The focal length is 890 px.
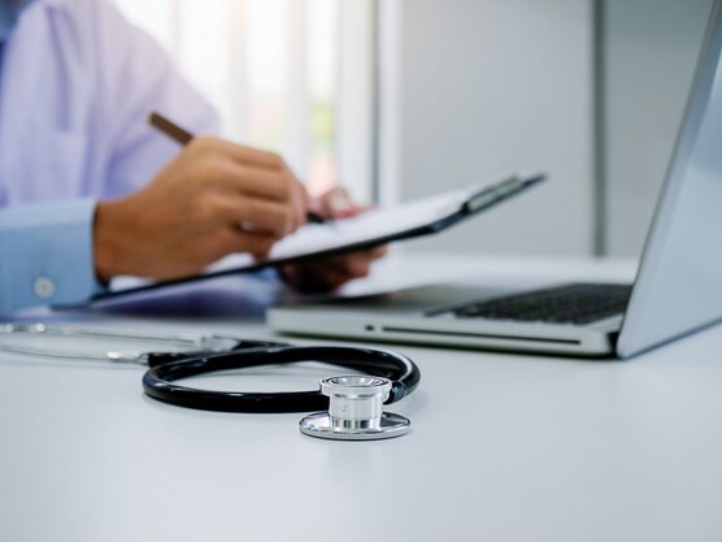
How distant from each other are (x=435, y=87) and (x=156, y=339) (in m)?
2.00

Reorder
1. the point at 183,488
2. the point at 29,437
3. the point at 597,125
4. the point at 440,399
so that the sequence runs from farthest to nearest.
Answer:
the point at 597,125, the point at 440,399, the point at 29,437, the point at 183,488

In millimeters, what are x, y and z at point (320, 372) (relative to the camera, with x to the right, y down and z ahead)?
(-24, 61, 535)

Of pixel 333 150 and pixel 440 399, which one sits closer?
pixel 440 399

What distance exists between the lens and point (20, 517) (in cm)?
30

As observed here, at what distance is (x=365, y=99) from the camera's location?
8.91 ft

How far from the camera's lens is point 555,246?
2.33 meters

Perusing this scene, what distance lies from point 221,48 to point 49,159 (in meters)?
1.42

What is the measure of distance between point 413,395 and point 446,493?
164 mm

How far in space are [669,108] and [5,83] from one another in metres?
1.54

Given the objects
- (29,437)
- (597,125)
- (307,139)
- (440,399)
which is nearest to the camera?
(29,437)

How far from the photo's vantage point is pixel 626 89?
2196 millimetres

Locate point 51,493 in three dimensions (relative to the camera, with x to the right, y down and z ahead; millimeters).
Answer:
(-111, 79, 319)

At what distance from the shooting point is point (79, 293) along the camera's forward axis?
2.79 feet

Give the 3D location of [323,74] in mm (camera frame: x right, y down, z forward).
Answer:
(-112, -592, 2700)

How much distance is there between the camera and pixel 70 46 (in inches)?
50.8

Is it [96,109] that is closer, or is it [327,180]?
[96,109]

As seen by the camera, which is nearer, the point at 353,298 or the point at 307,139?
the point at 353,298

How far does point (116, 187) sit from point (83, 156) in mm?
119

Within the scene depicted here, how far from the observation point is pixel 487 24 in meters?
2.40

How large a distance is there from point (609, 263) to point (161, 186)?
0.87 meters

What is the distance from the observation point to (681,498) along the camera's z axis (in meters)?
0.31

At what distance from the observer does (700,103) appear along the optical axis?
473mm
